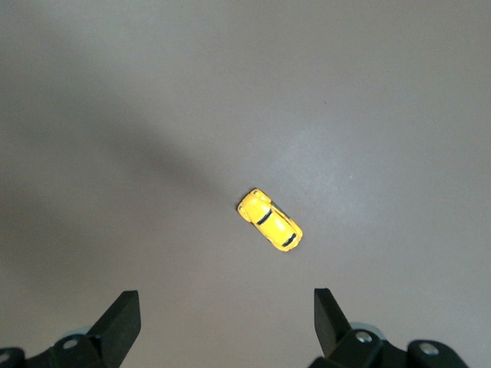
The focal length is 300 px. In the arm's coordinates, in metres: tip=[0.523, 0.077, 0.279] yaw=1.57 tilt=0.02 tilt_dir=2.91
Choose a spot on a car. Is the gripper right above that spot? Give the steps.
Car: pixel (268, 221)
Going straight down, the gripper lands at: (237, 207)
Error right in the image: about 0.044 m
Error up in the image: about -0.016 m
Image right, in the arm's axes = (cos(yaw), sin(yaw)) = (cos(1.57), sin(1.57)) = (0.001, 1.000)
Image up, in the arm's axes = (-sin(yaw), cos(yaw)) = (-1.000, 0.001)
Move = error right * image right + error up * image up = 0.044 * (0.001, 1.000) + (-0.016) * (-1.000, 0.001) = (0.016, 0.044) m
Target = tip + move = (0.523, 0.077) + (0.016, 0.044) = (0.539, 0.121) m
Length of the move = sqrt(0.016^2 + 0.044^2) = 0.047 m
Lined up (within 0.02 m)? 0.047 >= 0.02, so no
